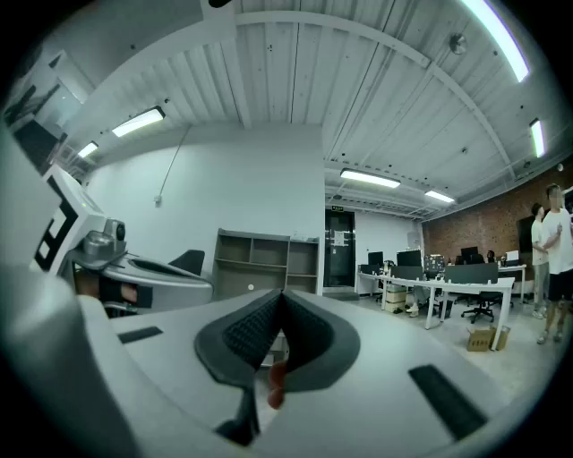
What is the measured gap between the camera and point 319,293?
44.47 inches

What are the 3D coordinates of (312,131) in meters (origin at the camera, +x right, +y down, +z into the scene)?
(0.351, -1.251, 1.559)

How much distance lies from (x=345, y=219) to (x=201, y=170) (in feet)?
13.228

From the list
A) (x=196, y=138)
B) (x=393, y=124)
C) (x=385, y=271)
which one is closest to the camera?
(x=393, y=124)

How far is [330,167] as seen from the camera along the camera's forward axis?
7.470 ft

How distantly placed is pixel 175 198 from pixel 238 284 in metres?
1.212

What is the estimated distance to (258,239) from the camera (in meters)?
1.227

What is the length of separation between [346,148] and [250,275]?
2.341 meters

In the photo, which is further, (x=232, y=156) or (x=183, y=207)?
(x=232, y=156)

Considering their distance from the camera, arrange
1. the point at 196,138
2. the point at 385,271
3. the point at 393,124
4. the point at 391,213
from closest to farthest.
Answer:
1. the point at 393,124
2. the point at 196,138
3. the point at 385,271
4. the point at 391,213

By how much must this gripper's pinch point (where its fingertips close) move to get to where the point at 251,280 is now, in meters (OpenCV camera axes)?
(-0.302, 0.435, 1.042)

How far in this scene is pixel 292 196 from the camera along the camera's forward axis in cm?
133.7

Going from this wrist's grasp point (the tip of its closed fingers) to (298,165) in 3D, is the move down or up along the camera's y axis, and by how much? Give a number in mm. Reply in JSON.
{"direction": "up", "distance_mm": 736}

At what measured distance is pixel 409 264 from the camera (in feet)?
6.484

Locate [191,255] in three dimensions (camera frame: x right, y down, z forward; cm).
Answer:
(-69.7, 21.6, 87.0)

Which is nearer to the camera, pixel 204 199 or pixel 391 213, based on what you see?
pixel 204 199

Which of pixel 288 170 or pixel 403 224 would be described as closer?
pixel 288 170

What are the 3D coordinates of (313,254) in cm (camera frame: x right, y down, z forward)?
(26.1, 26.1, 121.6)

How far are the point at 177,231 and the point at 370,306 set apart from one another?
4005 mm

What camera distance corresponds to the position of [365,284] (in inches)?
139.15

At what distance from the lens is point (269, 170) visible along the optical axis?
54.81 inches

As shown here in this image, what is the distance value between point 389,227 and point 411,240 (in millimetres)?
1011

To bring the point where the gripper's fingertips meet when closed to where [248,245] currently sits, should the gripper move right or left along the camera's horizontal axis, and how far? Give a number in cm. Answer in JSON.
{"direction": "left", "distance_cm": 33.2}

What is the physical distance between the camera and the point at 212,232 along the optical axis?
4.017 feet

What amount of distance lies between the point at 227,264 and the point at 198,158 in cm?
133.3

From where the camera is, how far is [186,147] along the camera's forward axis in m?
1.443

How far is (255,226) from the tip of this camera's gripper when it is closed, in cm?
118.2
